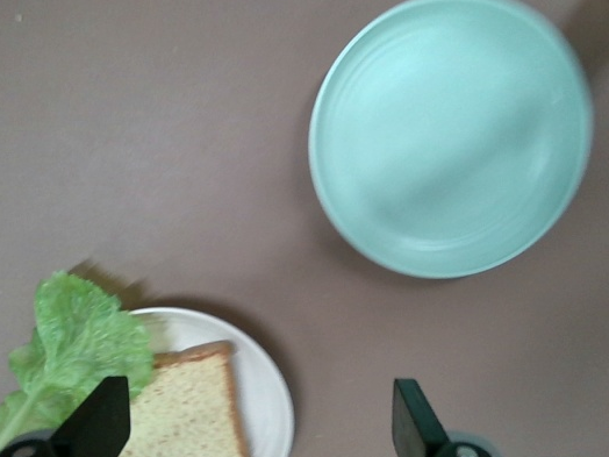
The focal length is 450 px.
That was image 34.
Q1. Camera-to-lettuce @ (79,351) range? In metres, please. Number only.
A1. 0.328

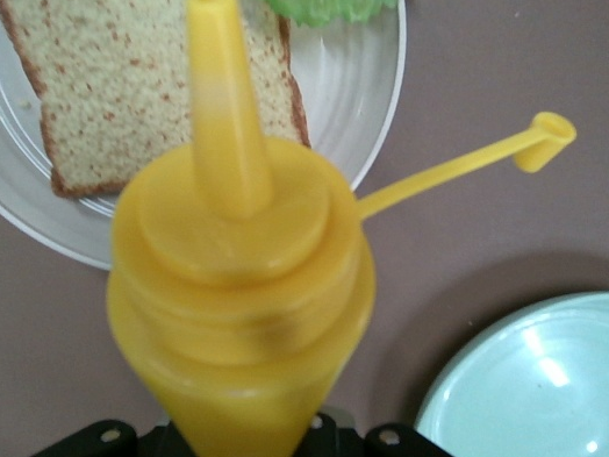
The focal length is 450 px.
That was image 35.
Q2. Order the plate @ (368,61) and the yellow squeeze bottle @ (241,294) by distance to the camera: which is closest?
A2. yellow squeeze bottle

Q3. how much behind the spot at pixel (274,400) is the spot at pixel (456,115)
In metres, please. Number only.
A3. 0.150

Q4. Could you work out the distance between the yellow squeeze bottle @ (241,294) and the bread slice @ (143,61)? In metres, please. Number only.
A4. 0.147

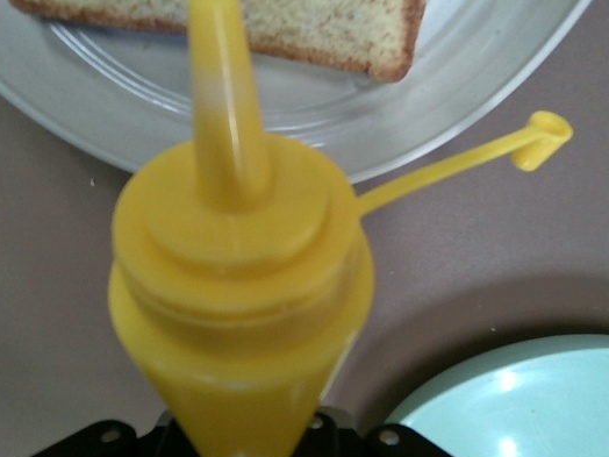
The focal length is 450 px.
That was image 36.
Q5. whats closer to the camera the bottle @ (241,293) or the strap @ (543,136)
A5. bottle

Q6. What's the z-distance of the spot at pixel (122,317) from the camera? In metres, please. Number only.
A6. 0.124

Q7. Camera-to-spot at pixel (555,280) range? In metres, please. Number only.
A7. 0.205

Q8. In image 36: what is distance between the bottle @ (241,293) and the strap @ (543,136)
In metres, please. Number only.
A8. 0.129

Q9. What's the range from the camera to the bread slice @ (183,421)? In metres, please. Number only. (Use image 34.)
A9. 0.360

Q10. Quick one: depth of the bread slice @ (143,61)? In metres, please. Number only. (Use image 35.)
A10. 0.179

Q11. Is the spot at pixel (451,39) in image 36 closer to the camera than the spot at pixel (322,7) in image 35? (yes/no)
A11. Yes.

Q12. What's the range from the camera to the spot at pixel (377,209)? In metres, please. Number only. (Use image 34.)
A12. 0.344

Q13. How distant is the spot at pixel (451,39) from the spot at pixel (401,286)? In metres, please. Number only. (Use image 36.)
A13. 0.107

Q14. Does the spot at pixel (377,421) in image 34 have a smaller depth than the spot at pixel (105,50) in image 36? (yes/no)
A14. No.

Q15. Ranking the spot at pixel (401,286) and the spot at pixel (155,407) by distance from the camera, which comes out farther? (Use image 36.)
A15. spot at pixel (155,407)

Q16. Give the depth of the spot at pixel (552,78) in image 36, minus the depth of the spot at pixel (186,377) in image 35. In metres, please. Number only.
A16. 0.089

